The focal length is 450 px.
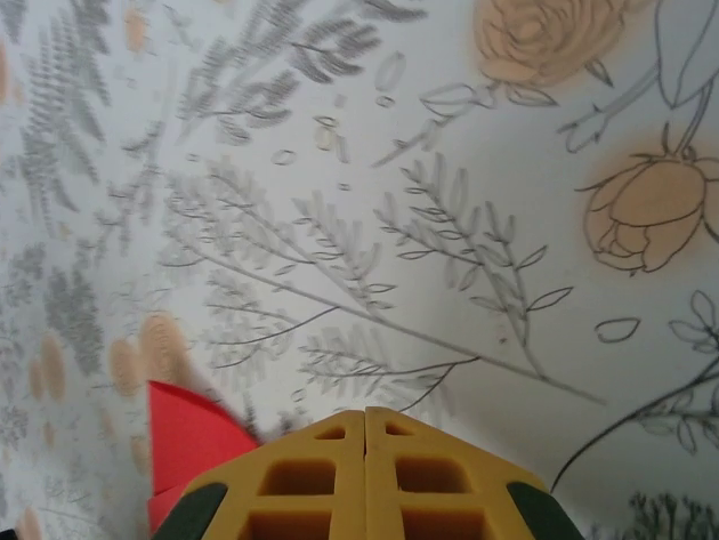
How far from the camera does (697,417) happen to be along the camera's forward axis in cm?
7.0

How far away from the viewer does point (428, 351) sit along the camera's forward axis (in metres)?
0.10

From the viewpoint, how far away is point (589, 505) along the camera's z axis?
8.2cm

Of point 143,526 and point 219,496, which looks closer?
point 219,496

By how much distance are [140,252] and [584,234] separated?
16.9 cm

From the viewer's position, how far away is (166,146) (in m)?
0.17

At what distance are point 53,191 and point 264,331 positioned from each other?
0.616ft

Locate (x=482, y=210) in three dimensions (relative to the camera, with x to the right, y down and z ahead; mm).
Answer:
(25, -12, 90)

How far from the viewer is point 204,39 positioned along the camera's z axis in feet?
0.47

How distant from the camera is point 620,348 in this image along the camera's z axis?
0.249ft

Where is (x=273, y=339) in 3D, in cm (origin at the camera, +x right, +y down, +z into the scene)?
(-2.6, 2.1, 13.6)

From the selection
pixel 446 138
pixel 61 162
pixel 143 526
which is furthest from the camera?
pixel 61 162

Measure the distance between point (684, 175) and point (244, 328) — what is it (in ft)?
0.40

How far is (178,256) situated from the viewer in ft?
0.55

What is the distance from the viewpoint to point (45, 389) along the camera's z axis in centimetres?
29.3

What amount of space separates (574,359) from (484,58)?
0.06 meters

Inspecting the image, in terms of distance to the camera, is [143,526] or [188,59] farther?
[143,526]

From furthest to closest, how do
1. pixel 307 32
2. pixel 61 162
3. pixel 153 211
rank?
1. pixel 61 162
2. pixel 153 211
3. pixel 307 32

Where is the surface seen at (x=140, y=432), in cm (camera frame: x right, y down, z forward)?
(-9.9, 7.4, 20.4)

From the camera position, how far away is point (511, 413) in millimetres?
90

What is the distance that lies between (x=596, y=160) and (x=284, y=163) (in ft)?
0.26

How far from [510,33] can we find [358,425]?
0.08 metres
